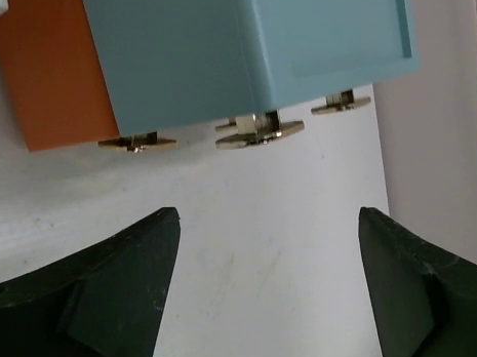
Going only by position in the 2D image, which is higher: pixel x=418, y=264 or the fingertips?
In the 2D image, the fingertips appear higher than pixel x=418, y=264.
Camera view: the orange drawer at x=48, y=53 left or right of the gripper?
My answer: left.
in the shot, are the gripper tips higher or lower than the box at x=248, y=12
In the shot, the gripper tips appear lower than the box at x=248, y=12.
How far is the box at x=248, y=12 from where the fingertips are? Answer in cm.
I estimate 7.3 cm.
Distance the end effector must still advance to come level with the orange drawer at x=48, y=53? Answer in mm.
The orange drawer at x=48, y=53: 54 mm.
